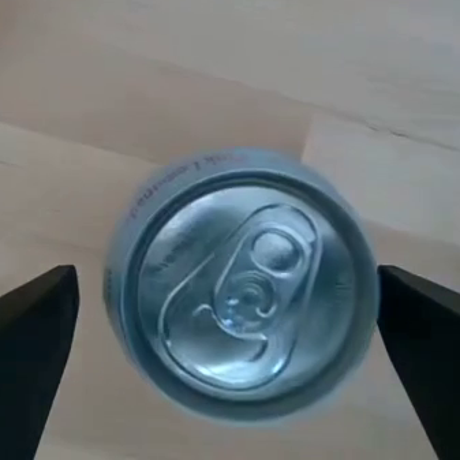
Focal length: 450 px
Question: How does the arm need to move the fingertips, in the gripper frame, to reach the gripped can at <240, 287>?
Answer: right 0.0 cm, up 0.8 cm, back 1.2 cm

